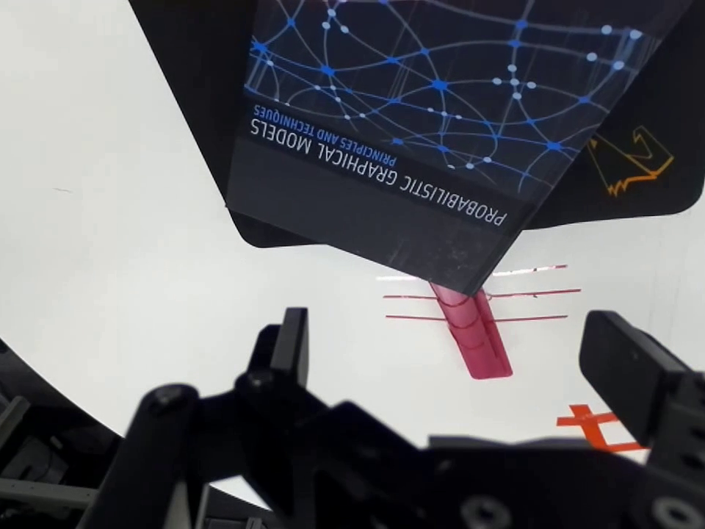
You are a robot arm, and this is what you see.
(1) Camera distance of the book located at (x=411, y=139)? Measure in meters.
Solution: about 0.318 m
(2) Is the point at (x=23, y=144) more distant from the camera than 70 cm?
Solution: nope
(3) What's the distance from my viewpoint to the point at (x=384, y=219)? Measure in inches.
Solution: about 14.3 in
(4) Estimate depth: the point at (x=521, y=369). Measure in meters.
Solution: about 0.531 m
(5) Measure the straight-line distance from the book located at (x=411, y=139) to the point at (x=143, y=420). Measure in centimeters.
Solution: about 25.7 cm
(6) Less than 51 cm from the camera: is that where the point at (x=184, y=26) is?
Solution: yep
